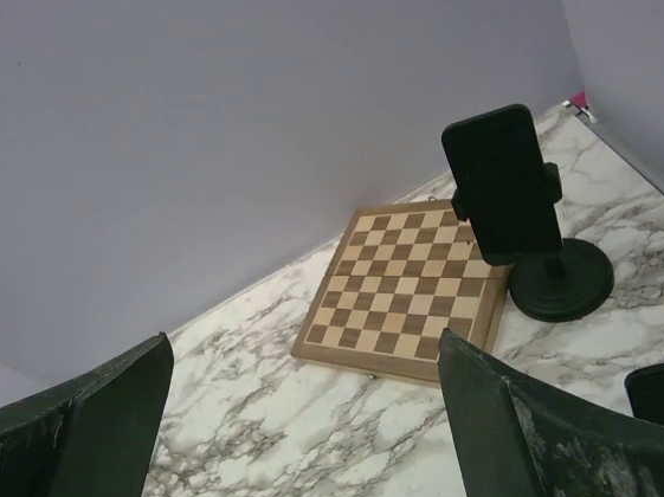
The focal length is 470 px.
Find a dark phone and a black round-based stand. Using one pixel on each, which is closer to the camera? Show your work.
Dark phone: at (491, 148), depth ≈ 37.3 cm
Black round-based stand: at (560, 289), depth ≈ 52.5 cm
Compare the depths: 37.3 < 52.5
Closer: dark phone
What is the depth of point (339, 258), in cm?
76.3
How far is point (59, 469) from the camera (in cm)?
8.7
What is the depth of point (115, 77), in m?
0.62
